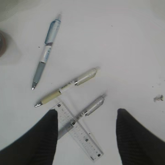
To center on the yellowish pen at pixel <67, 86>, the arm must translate left.
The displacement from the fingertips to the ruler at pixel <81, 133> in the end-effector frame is 11 mm to the left, 164 mm down and 185 mm forward.
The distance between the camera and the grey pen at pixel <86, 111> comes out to 342 mm.
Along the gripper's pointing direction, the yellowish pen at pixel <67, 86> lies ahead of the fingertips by 200 mm.
